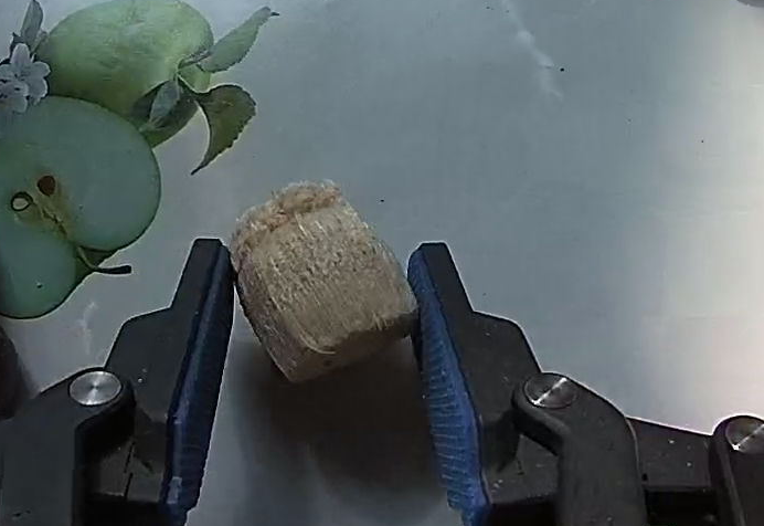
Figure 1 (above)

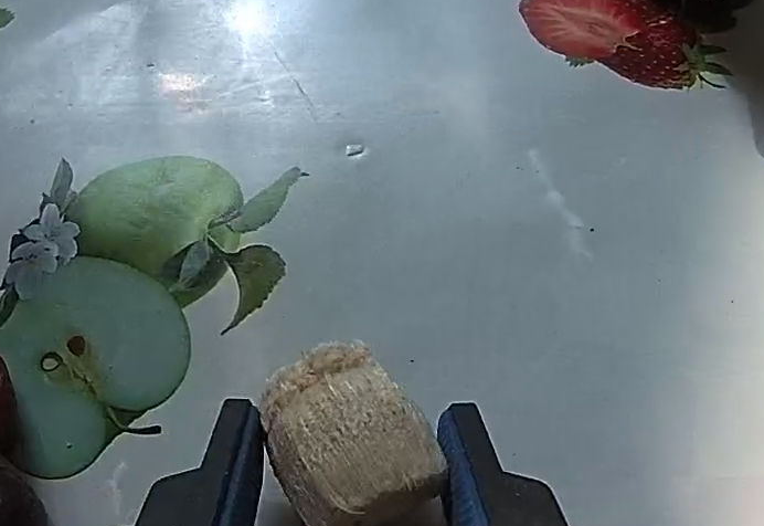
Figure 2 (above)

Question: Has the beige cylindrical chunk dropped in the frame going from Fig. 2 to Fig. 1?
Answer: No

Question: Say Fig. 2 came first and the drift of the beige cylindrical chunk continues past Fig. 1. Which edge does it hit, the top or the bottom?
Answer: The top

